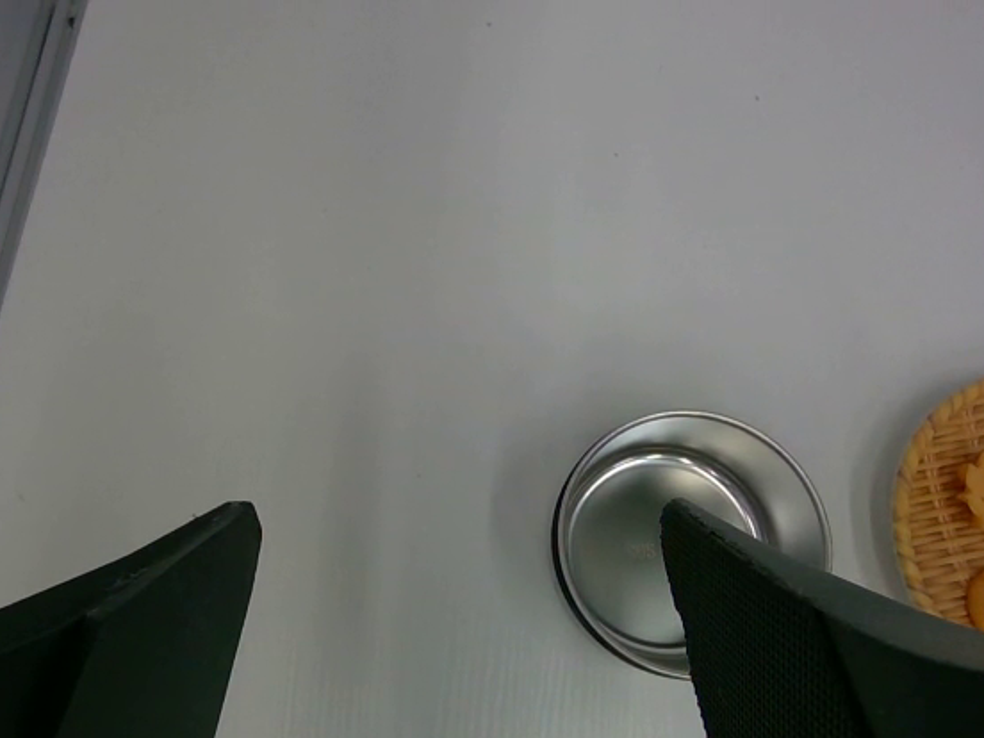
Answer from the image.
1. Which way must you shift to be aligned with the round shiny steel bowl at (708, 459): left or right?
Right
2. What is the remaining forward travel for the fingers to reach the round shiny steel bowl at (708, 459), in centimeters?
Approx. 13.8 centimeters
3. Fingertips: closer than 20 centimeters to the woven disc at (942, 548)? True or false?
False
